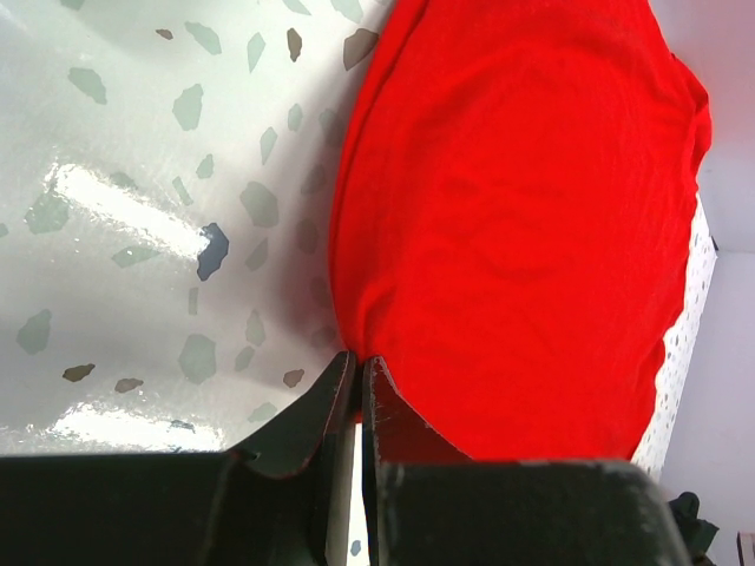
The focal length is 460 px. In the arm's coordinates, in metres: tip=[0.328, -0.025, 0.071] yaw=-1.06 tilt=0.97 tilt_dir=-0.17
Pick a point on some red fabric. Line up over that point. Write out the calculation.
Red fabric: pixel (527, 140)
Spot straight below the gripper: (259, 327)
Error right in the image ≈ 0.191 m
Error up in the image ≈ 0.098 m
Image right, in the arm's axes = (cos(yaw), sin(yaw)) = (cos(-1.06), sin(-1.06)) = (0.489, -0.872)
Image up, in the arm's axes = (-sin(yaw), cos(yaw)) = (0.872, 0.489)
Move = error right × image right + error up × image up = 0.191 × (0.489, -0.872) + 0.098 × (0.872, 0.489) = (0.179, -0.119) m
New position = tip + move = (0.328, -0.025) + (0.179, -0.119) = (0.507, -0.144) m
Length of the move = √(0.179² + (-0.119)²) = 0.215 m
Lined up before moving (within 0.02 m)? 0.215 ≥ 0.02, so no
